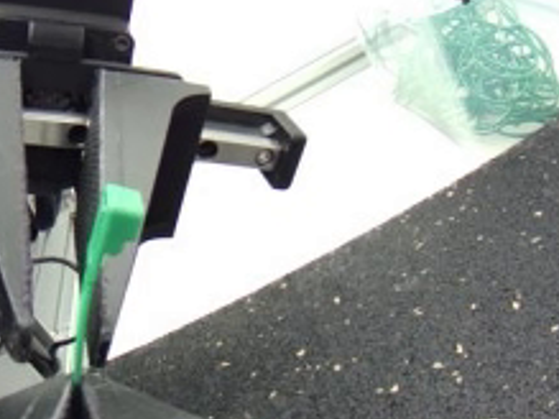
Q: Checking: how far is the point at [417, 287] from the point at [21, 167] in inches?
A: 14.1 in.
Q: Checking: how far is the strap located at [118, 208] from the point at [3, 16] in inches?
A: 4.0 in.
Q: Checking: how far is the point at [146, 139] from the point at [501, 310] in inches?
A: 12.3 in.
Q: Checking: how far is the point at [435, 106] from the point at [437, 126] in inches?
A: 1.3 in.
